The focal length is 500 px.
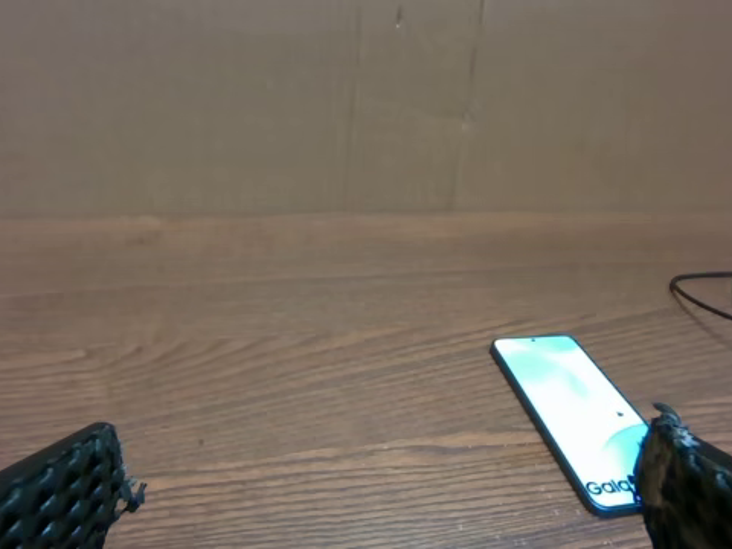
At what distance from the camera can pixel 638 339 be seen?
17.36 inches

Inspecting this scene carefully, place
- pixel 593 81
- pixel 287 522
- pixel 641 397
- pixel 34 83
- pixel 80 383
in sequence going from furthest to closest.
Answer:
pixel 593 81, pixel 34 83, pixel 641 397, pixel 80 383, pixel 287 522

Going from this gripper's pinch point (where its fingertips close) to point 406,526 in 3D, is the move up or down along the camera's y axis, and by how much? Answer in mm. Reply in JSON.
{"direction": "down", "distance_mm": 102}

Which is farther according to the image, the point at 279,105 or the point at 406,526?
the point at 279,105

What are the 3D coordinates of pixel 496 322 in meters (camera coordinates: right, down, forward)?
(0.117, 0.043, 0.446)

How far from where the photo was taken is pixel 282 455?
29.9 centimetres

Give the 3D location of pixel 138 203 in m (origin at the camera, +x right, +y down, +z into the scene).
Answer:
(-0.265, -0.082, 0.573)

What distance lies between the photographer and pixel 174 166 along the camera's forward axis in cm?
56.4

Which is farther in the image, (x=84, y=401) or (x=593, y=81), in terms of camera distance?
(x=593, y=81)

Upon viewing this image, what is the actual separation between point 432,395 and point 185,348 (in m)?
0.189

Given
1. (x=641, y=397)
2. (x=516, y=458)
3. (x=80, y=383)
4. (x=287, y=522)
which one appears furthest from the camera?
(x=641, y=397)

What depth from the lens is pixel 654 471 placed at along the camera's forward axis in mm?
80

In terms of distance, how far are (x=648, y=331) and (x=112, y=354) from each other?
45.6 centimetres

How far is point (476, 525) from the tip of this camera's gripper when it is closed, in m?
0.211

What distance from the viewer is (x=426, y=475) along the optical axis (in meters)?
0.295

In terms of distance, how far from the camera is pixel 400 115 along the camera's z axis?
0.598 m

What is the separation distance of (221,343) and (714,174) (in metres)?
0.772

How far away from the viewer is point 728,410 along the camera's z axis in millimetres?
368

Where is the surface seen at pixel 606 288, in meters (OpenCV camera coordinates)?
(0.251, 0.015, 0.516)

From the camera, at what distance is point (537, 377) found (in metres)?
0.369

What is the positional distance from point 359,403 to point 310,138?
0.354 metres

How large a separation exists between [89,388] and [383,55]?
0.449 m

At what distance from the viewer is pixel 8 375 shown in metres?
0.336

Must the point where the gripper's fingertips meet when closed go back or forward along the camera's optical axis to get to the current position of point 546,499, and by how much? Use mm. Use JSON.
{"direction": "forward", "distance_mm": 192}

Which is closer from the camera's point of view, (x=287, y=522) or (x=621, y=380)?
(x=287, y=522)

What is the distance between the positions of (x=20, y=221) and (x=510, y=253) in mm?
548

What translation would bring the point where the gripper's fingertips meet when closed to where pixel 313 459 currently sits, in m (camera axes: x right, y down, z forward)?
(-0.031, 0.078, 0.203)
